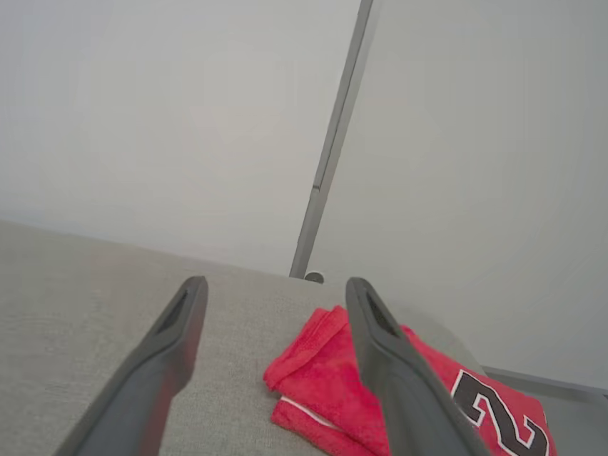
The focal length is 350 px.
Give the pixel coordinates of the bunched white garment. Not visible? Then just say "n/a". n/a
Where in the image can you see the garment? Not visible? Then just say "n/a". <331, 382>
